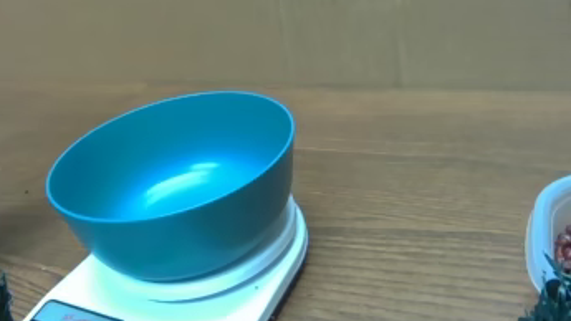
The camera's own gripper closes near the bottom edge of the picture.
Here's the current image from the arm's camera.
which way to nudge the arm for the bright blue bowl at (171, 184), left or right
left

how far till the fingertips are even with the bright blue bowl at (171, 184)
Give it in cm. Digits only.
29.6

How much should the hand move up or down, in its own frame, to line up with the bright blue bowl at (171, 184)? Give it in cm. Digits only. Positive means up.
-16.4

